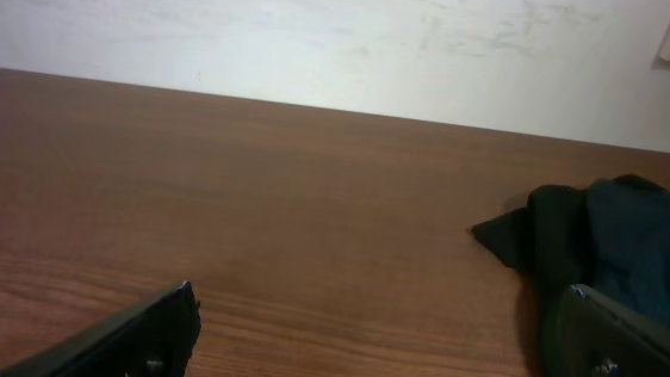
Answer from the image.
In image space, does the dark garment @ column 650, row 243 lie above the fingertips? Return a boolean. True.
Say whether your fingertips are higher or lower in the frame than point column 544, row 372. In the frame, the fingertips appear higher than point column 544, row 372.
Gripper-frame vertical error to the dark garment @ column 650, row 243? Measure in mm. It's 115 mm down.
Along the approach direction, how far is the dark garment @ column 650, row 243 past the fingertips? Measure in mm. About 179 mm, forward only.
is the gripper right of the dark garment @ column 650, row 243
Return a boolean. False
